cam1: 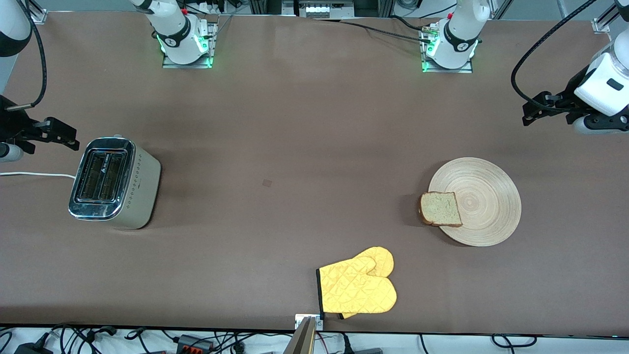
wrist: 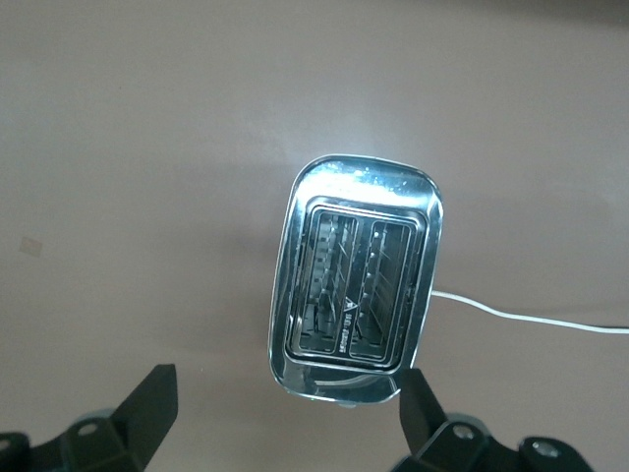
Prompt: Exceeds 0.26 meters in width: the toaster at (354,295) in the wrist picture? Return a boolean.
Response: False

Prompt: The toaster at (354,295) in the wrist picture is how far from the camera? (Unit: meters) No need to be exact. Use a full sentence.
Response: The depth at the toaster at (354,295) in the wrist picture is 0.38 meters.

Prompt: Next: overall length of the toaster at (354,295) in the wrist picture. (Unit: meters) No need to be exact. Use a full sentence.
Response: The estimate for the length of the toaster at (354,295) in the wrist picture is 0.25 meters.

